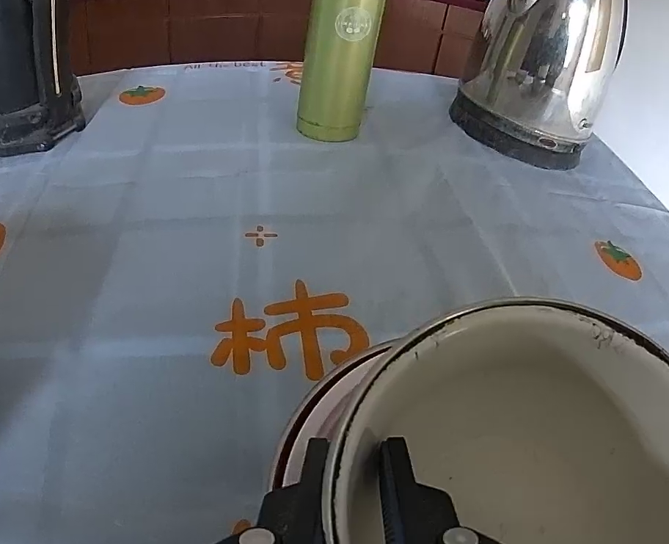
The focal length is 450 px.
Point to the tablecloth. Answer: <169, 240>
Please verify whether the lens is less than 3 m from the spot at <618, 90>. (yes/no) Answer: Yes
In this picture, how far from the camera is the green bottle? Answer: 0.333 m
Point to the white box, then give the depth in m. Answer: White box not visible
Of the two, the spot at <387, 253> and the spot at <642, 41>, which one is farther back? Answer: The spot at <642, 41>
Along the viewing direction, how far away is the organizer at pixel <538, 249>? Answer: Not found
